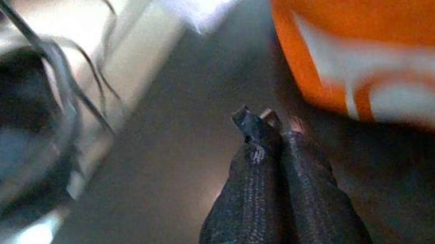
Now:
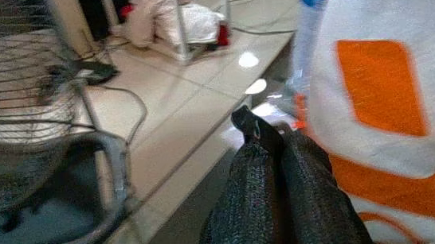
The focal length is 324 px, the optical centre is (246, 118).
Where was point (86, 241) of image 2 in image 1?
[40, 166]
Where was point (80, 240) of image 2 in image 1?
[33, 167]
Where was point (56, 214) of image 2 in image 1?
[7, 142]
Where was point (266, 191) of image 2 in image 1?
on the gripper
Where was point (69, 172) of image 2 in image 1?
[12, 92]
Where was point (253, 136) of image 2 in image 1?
on the gripper
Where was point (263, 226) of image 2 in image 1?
on the gripper
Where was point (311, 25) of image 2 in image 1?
out of view
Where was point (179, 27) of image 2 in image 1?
out of view
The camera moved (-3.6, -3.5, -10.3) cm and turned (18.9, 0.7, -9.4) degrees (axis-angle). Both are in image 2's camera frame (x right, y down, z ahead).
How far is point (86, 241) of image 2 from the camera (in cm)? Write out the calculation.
In image 1: (40, 166)
Lens distortion: small
With the camera's turn undone = (40, 166) rotated by (-18.9, -0.7, 9.4) degrees = (0, 245)
Parallax in x = 0 - 86 = -86 px
Pixels from centre = 0 - 246 = -246 px
Depth = (focal length * move right - pixels from centre * move ahead) / parallax = (324 * (-3.6) - (-246) * (-10.3)) / (-86) = (-1166.4 - 2533.8) / (-86) = -3700.2 / (-86) = 43.0 cm
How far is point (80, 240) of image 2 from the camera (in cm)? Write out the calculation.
In image 1: (33, 167)
Lens distortion: small
With the camera's turn undone = (33, 167) rotated by (-18.9, -0.7, 9.4) degrees = (-8, 245)
Parallax in x = -8 - 80 = -88 px
Pixels from centre = -8 - 246 = -254 px
Depth = (focal length * move right - pixels from centre * move ahead) / parallax = (324 * (-3.6) - (-254) * (-10.3)) / (-88) = (-1166.4 - 2616.2) / (-88) = -3782.6 / (-88) = 43.0 cm
